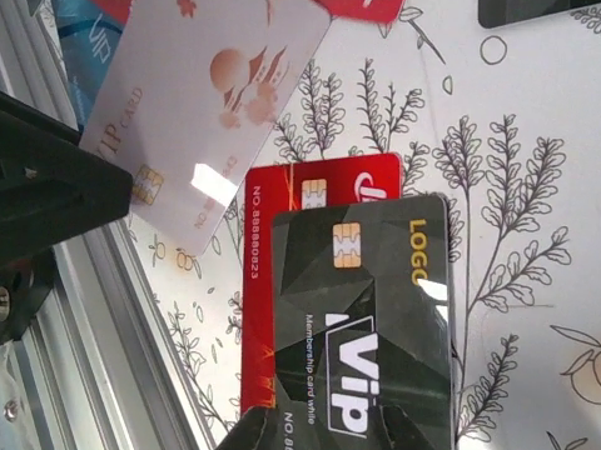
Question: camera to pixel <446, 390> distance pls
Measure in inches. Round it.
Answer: around 5in

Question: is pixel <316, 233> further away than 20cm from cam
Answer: nope

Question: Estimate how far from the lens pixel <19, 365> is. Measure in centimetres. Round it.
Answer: around 25cm

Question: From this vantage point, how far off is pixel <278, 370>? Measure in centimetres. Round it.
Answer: around 15cm

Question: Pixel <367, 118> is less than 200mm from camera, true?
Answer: yep

